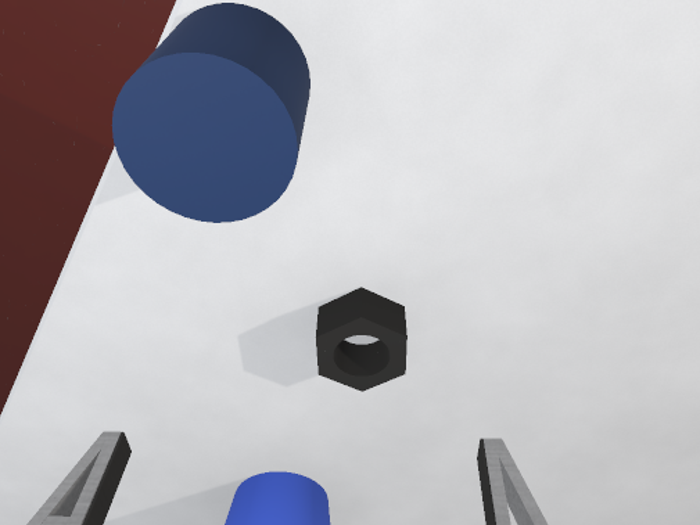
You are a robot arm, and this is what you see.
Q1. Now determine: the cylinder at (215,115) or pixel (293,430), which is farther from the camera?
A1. pixel (293,430)

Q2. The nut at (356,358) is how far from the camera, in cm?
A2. about 27.8 centimeters

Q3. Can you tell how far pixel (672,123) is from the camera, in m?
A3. about 0.220 meters

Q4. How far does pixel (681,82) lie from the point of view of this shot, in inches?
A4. about 8.3 inches

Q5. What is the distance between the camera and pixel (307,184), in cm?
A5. about 23.7 centimeters

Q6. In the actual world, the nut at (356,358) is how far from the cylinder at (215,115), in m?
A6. about 0.145 meters

